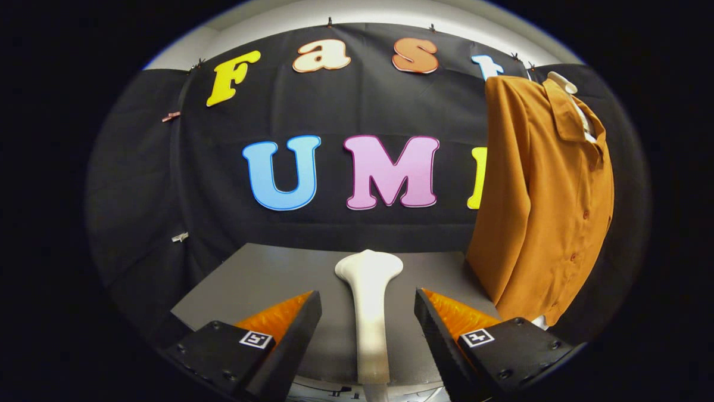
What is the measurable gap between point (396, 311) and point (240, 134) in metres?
0.90

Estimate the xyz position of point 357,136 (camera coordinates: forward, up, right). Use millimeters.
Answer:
(705, 279, -3)

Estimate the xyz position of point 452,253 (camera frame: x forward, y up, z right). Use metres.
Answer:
(0.384, -0.133, 0.214)

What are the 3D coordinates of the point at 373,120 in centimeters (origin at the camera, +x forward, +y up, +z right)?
(69.3, 35.5, 6.0)

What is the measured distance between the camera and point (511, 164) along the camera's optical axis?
198 mm

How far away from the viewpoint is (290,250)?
0.44 metres

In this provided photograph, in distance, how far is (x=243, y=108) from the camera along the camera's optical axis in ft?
2.17

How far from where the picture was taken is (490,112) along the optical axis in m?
0.21

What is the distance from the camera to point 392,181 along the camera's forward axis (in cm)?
75.0

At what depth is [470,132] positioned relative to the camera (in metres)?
0.69

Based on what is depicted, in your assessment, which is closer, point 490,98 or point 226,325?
point 226,325

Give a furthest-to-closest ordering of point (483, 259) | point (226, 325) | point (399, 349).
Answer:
point (483, 259), point (399, 349), point (226, 325)

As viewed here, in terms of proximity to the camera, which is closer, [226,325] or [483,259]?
[226,325]

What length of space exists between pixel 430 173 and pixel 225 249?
1.12m

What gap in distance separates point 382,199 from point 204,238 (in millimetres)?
1019

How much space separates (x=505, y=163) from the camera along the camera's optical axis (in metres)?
0.20

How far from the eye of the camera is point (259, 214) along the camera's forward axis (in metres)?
0.81

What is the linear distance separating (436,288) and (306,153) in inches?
26.71

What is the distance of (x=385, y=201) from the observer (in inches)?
30.83

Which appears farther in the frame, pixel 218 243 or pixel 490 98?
pixel 218 243

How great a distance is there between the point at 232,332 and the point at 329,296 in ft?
0.87

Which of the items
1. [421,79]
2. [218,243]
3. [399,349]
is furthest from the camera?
[218,243]

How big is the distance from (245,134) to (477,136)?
100.2cm
